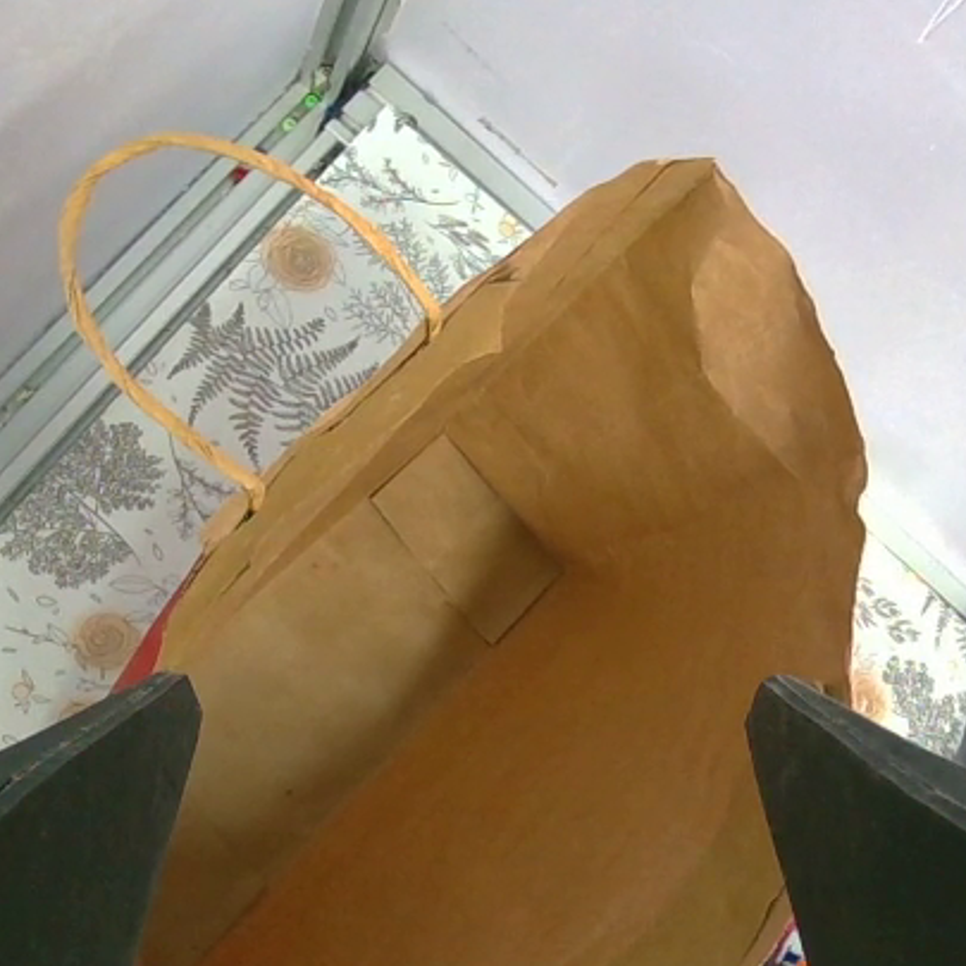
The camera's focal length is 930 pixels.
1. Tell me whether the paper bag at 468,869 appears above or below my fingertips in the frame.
below
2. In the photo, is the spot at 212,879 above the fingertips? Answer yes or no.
no
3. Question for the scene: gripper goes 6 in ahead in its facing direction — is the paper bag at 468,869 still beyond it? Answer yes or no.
no
